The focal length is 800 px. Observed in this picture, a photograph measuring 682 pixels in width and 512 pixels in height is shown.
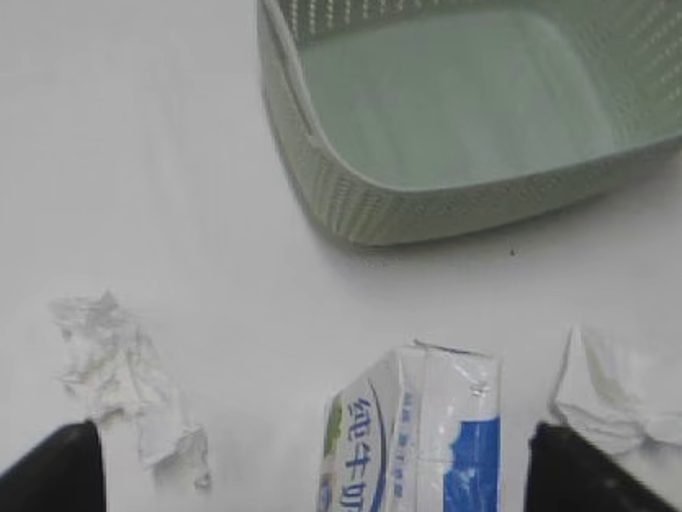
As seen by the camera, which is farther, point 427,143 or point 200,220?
point 427,143

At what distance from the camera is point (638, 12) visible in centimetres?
42.1

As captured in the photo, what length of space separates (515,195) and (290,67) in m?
0.108

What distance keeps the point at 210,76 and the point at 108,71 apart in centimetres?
5.1

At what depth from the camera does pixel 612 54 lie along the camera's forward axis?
0.443 meters

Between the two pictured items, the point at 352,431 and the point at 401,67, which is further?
the point at 401,67

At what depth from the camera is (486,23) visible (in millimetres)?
458

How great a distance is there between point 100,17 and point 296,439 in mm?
239

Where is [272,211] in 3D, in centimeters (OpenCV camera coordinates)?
(-3.4, -2.2, 39.2)

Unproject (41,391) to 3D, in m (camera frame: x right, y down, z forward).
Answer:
(-0.128, 0.058, 0.338)

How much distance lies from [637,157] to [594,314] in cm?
9.2

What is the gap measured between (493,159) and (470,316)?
0.290 feet

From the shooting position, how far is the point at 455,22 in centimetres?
45.4

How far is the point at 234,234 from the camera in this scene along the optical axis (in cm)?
38.3

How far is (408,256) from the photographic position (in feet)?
1.301

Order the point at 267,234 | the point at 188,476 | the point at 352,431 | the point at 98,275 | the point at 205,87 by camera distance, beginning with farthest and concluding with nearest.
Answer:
the point at 205,87
the point at 267,234
the point at 98,275
the point at 188,476
the point at 352,431

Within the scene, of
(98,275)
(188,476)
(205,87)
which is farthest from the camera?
(205,87)

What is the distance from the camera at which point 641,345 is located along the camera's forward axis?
1.318 ft

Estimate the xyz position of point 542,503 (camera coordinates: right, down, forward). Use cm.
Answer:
(2.8, 3.4, 11.3)

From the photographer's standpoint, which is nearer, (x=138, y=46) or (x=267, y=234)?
(x=267, y=234)

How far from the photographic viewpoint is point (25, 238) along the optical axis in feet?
1.190

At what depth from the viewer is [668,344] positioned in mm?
405

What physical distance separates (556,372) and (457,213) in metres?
0.103
